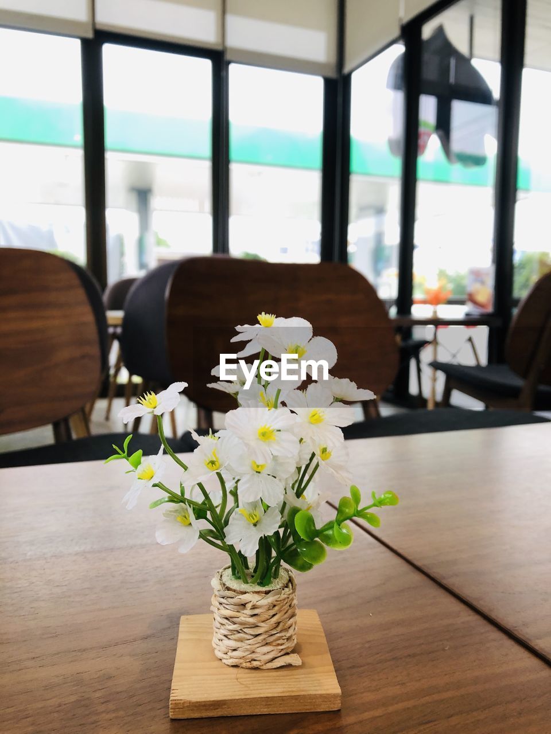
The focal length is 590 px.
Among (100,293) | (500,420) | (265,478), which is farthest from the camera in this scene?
(100,293)

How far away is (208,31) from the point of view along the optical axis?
185 inches

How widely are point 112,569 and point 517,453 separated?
67cm

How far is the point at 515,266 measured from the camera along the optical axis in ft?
12.1

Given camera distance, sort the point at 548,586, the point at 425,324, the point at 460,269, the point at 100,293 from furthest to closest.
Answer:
the point at 460,269 > the point at 425,324 > the point at 100,293 > the point at 548,586

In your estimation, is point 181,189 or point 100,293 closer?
point 100,293

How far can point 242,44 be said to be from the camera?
15.6ft

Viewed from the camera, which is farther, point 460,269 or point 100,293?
point 460,269

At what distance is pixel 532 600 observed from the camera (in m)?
0.46

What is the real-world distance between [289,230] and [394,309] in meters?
1.38

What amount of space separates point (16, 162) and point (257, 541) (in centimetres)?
512

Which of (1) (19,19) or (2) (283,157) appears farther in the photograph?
(2) (283,157)

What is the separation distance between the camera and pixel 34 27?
430 cm

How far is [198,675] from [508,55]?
4.02 m

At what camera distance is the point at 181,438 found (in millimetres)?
1426

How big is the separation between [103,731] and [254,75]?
17.3ft

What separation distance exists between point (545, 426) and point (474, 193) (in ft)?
10.2

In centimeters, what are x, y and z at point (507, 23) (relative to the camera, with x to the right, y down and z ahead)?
(137, -203, 348)

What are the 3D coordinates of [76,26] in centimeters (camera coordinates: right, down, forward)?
(-147, -251, 434)

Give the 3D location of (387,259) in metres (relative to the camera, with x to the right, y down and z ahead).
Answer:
(0.89, -0.85, 4.66)

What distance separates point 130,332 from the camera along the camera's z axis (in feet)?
7.91

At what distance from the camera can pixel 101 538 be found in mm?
576

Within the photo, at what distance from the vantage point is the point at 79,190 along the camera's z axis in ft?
15.4
